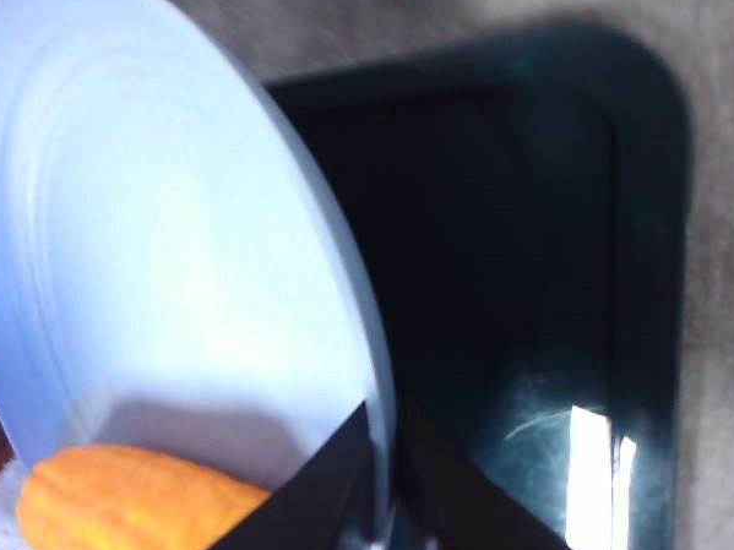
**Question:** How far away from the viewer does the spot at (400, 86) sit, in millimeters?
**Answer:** 142 mm.

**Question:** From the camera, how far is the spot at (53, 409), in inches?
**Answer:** That's 9.2 in.

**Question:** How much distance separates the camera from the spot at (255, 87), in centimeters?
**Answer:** Maybe 10.1 cm.

